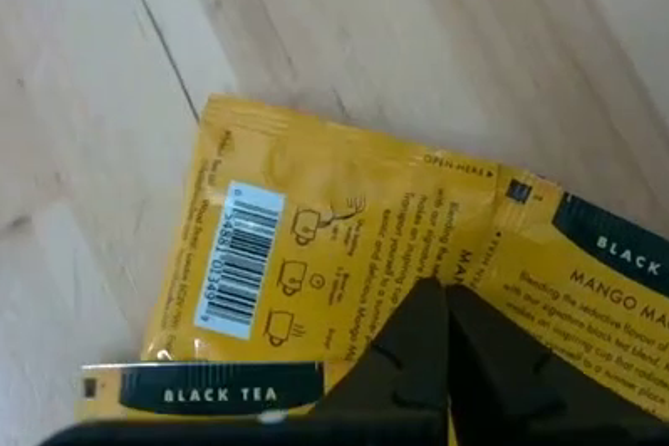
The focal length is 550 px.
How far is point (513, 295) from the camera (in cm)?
11.2
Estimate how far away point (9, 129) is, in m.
0.121
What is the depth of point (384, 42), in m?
0.117
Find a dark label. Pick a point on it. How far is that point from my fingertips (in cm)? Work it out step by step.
Where the fingertips would meet: pixel (451, 306), depth ≈ 11.0 cm
Dark label: pixel (661, 265), depth ≈ 11.0 cm
Ahead = object depth − fingertip depth = 11.0 − 11.0 = 0.0 cm
Right of the fingertips ≈ 4.3 cm
Down from the fingertips ≈ -0.8 cm
Total distance = √(ahead² + right² + down²) = √(0.0² + 4.3² + (-0.8)²) = 4.4 cm
